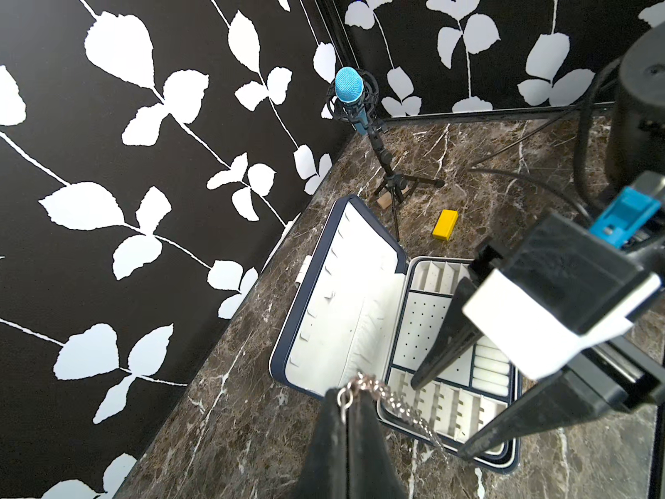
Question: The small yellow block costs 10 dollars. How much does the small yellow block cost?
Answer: 10 dollars.

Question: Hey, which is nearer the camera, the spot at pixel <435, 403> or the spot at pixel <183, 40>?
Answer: Pretty sure it's the spot at pixel <435, 403>.

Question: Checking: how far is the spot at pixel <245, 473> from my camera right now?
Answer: Roughly 48.7 cm.

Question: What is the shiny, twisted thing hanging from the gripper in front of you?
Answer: A silver chain.

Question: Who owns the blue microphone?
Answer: I can't tell from the photo who owns it.

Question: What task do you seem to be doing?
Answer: I seem to be putting a piece of jewelry into an open case, or taking it out.

